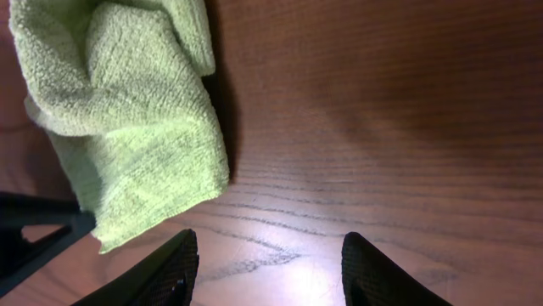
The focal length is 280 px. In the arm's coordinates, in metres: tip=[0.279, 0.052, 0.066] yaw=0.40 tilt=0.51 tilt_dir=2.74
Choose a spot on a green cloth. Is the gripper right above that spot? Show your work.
Green cloth: pixel (115, 55)
Going straight down, the gripper lands at: (317, 200)
Offset right in the image ≈ -0.128 m
Offset up in the image ≈ 0.092 m
Image right, in the arm's axes = (cos(yaw), sin(yaw)) = (cos(0.40), sin(0.40)) = (0.921, 0.389)
Image up, in the arm's axes = (-sin(yaw), cos(yaw)) = (-0.389, 0.921)
Move = offset right × image right + offset up × image up = -0.128 × (0.921, 0.389) + 0.092 × (-0.389, 0.921) = (-0.154, 0.035) m
New position = tip + move = (0.279, 0.052) + (-0.154, 0.035) = (0.125, 0.087) m
Distance to move = √((-0.154)² + 0.035²) = 0.158 m
Lined up (within 0.02 m)? 0.158 ≥ 0.02, so no
